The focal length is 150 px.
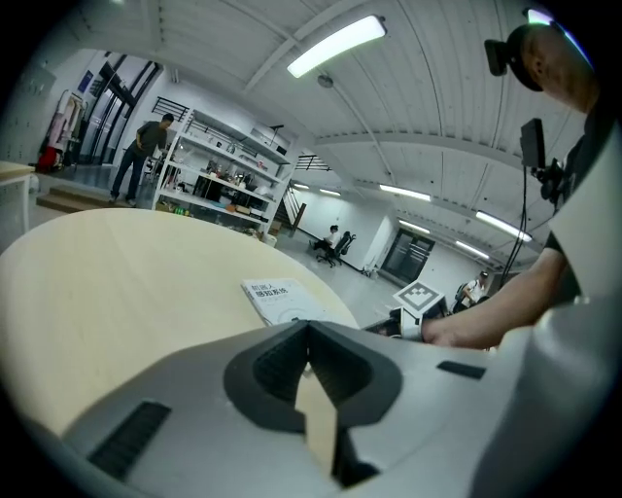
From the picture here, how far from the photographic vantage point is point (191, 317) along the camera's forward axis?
20.9cm

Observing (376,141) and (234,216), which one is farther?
(234,216)

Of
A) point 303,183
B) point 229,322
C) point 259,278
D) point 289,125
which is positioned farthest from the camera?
point 303,183

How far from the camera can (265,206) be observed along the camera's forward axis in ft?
10.134

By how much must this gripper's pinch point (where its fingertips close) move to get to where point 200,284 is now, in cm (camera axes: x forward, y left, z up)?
(18.4, 26.2, -3.1)

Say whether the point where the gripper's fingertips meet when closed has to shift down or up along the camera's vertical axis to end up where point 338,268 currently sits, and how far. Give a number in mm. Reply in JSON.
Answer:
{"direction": "down", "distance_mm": 576}

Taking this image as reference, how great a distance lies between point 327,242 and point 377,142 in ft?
8.997

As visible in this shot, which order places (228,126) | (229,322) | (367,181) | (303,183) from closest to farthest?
(229,322)
(228,126)
(367,181)
(303,183)

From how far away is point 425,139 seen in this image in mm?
1503

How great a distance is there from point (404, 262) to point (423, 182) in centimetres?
376.8

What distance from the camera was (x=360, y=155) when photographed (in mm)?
3036

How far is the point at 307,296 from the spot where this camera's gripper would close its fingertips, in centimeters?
34.7

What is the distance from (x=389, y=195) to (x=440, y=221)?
6.571 feet

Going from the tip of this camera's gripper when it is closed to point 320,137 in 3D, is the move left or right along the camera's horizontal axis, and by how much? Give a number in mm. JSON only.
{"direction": "right", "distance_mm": 255}

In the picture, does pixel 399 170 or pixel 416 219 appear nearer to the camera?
pixel 399 170

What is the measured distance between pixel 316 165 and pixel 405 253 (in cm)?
520.6

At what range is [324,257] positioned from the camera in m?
4.504

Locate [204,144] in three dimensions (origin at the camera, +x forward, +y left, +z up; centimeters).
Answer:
(156.1, 148.1, 148.1)

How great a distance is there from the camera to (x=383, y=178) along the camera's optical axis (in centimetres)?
355.5

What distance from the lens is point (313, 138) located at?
3.026m

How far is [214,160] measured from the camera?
220.4 cm

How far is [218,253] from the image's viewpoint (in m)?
0.467

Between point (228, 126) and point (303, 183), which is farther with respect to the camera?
point (303, 183)

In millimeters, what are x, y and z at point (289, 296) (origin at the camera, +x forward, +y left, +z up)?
(399, 56, -133)

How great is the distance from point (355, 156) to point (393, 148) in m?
1.115

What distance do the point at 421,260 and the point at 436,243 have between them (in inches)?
38.77

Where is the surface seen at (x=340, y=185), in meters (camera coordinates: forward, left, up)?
(5.034, -1.144, 2.306)
